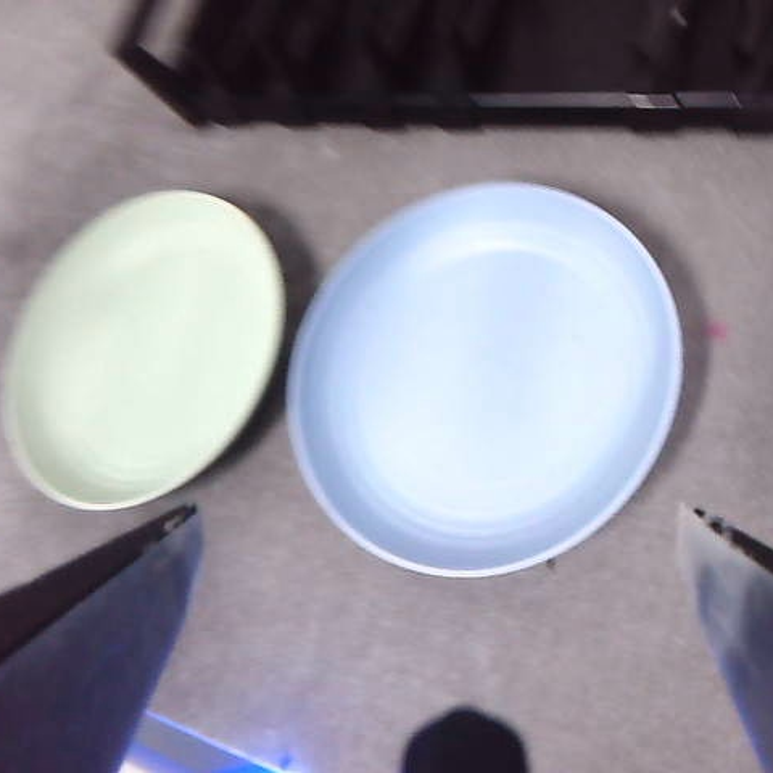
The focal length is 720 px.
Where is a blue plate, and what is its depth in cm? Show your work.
Location: (487, 366)
Endpoints: (290, 380), (680, 380)
Span in pixels = 680 − 290 = 390 px
Physical span ≈ 19.8 cm
Distance from the camera = focal length × physical span / span in pixels = 720 × 19.8 / 390 = 36.6 cm
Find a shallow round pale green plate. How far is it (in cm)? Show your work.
Location: (147, 337)
Endpoints: (67, 503), (218, 200)
Span in pixels = √((218 − 67)² + (503 − 200)²) = 339 px
Physical span ≈ 19.7 cm
Distance from the camera = focal length × physical span / span in pixels = 720 × 19.7 / 339 = 41.8 cm
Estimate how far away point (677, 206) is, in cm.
36.6
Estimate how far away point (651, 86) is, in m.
0.367
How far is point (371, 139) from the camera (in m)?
0.450
